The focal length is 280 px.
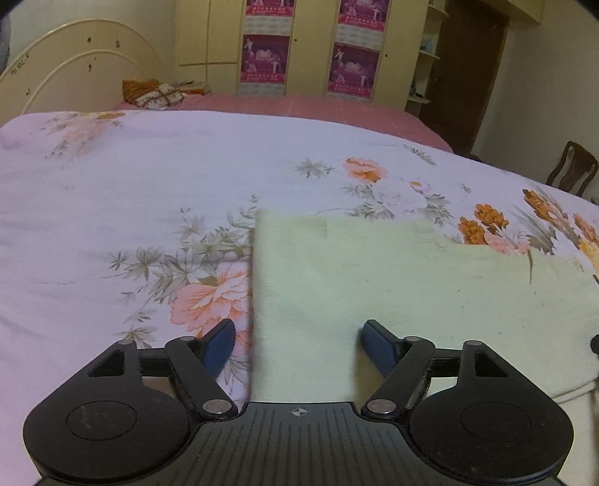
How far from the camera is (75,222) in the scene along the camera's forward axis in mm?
191

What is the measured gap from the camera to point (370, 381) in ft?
0.414

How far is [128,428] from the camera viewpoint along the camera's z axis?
0.045 m

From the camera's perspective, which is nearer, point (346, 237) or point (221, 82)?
point (346, 237)

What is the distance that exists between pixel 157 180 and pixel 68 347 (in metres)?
0.185

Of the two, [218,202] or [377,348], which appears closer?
[377,348]

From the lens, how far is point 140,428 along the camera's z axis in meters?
0.047

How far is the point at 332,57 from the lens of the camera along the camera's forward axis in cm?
189.0

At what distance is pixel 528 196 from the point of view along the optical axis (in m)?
0.370

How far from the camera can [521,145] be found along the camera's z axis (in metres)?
2.034

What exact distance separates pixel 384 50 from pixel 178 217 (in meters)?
2.481

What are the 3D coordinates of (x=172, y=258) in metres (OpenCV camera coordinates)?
(-0.090, 0.000, 0.184)

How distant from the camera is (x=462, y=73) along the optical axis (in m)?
2.158

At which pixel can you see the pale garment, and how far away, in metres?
[374,284], 0.183 metres

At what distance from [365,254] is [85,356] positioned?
0.201 m

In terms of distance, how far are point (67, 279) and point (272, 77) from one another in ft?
8.023

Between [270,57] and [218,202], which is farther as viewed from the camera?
[270,57]

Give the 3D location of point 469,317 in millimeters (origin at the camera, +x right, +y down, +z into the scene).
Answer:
(121, 42, 171)
